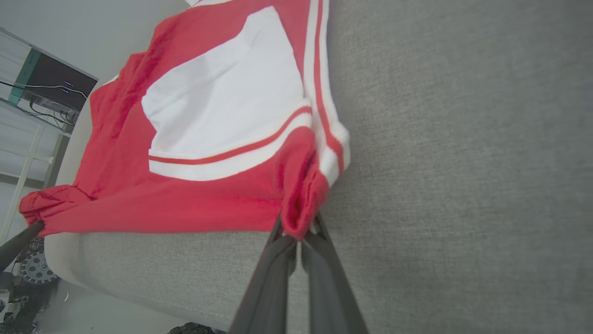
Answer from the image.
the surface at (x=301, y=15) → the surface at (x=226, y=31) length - 7.0 centimeters
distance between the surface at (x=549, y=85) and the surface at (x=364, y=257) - 10.0 centimeters
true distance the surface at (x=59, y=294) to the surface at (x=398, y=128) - 194.4 centimeters
